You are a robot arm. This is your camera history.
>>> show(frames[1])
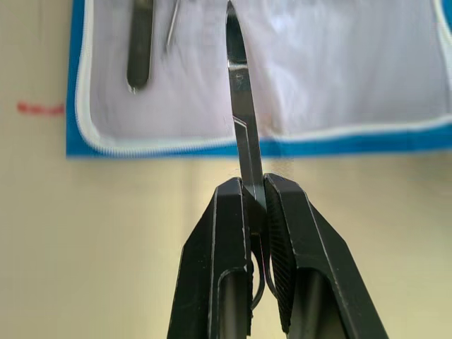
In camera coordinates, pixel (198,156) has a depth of 134 mm.
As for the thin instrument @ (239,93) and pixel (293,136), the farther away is pixel (293,136).
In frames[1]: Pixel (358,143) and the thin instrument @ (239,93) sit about 68 mm from each other.
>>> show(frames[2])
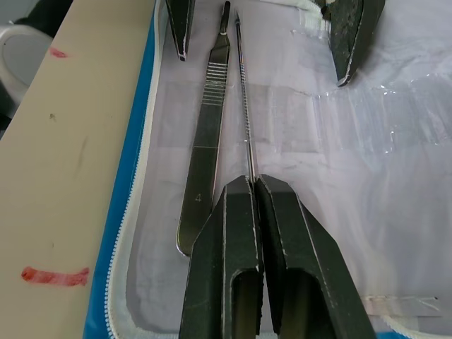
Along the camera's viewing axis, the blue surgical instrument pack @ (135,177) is 98 mm out.
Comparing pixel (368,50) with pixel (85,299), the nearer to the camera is pixel (85,299).
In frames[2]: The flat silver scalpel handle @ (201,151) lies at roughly 104 mm from the camera.
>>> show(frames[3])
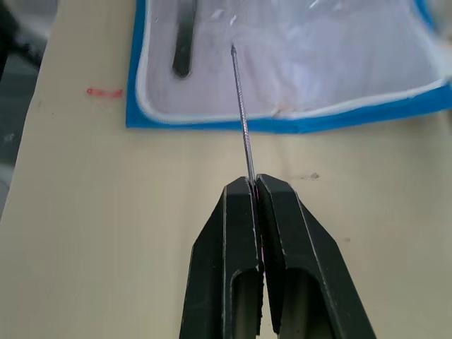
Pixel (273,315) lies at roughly 65 mm from the camera.
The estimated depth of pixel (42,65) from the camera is 160 mm.
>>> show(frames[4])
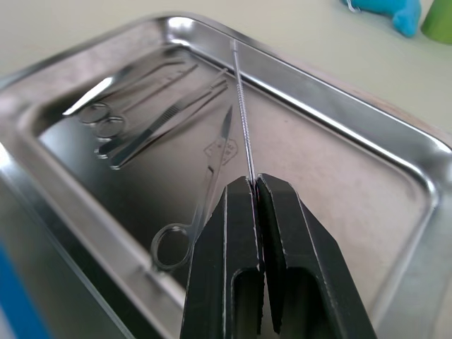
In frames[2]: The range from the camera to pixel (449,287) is 83 mm.
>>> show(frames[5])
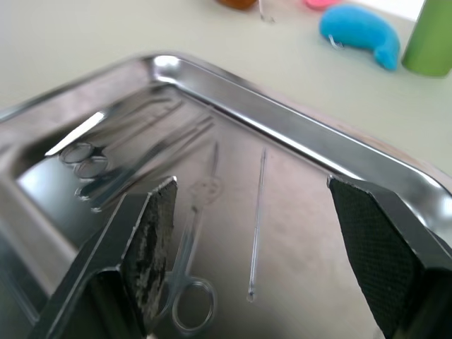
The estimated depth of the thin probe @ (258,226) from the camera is 168 mm.
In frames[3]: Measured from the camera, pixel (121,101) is 158 mm away.
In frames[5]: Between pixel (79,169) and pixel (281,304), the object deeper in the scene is pixel (79,169).
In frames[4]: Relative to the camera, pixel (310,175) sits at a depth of 185 mm.
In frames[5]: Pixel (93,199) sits 173 mm from the camera.
